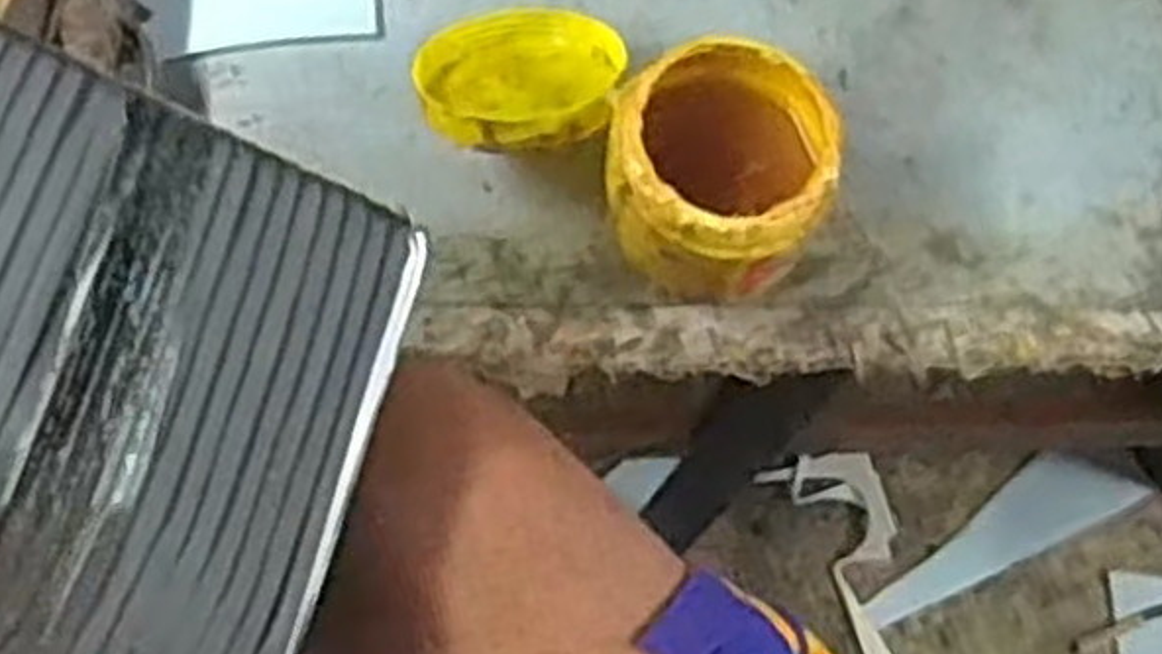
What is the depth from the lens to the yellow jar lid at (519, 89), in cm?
61.8
